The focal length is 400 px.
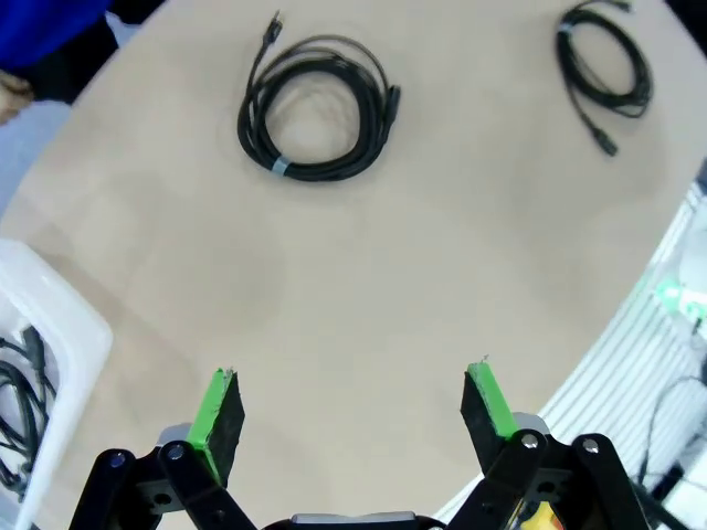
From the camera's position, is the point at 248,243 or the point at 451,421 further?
the point at 451,421

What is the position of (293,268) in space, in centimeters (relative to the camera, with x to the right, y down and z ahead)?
(-5.3, -0.2, 35.6)

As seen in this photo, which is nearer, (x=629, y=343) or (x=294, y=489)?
(x=294, y=489)

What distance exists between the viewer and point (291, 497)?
0.377 meters

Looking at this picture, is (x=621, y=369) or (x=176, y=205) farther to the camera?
(x=621, y=369)

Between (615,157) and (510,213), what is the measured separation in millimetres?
161

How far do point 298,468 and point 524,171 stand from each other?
0.376m

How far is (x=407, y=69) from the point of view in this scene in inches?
13.71

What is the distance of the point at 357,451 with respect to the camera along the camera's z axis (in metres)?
0.377

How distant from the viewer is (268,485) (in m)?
0.374

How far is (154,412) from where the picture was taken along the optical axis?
35.7 cm

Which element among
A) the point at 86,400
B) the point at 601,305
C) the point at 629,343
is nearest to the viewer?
the point at 86,400

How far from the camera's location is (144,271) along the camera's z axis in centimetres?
34.5

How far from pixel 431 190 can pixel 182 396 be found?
12.24 inches

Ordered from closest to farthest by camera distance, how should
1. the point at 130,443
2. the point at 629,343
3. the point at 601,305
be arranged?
the point at 130,443 → the point at 601,305 → the point at 629,343

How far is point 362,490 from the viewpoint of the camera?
15.05 inches

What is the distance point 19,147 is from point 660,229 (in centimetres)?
186.1

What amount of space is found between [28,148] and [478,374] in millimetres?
1687

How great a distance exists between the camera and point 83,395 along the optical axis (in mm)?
297

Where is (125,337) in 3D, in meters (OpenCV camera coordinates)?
(-0.223, 0.065, 0.348)

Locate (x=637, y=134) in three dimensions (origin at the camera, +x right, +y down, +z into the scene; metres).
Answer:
(0.341, -0.164, 0.373)

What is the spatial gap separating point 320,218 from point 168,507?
28.9 cm

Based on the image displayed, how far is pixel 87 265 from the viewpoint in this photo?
0.339 meters
